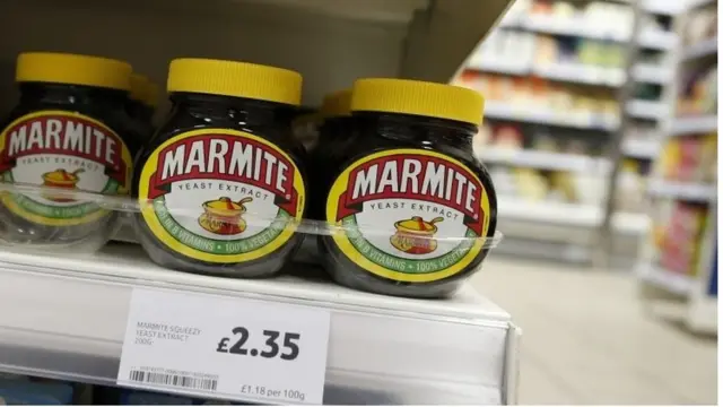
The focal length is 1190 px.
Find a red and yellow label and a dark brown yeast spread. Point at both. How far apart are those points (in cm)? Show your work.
Red and yellow label: pixel (409, 215), depth ≈ 52.0 cm
Dark brown yeast spread: pixel (410, 192), depth ≈ 51.9 cm
Difference across the image ≈ 1.0 cm
Depth difference = 52.0 - 51.9 = 0.1 cm
Straight-line distance = √(difference across the image² + depth difference²) = √(1.0² + 0.1²) = 1.0 cm
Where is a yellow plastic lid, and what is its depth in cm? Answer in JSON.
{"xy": [235, 79], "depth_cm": 51.0}
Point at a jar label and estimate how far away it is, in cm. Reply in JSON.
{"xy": [220, 196], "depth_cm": 51.2}
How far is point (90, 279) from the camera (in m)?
0.486
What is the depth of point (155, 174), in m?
0.516
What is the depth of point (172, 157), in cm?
51.3
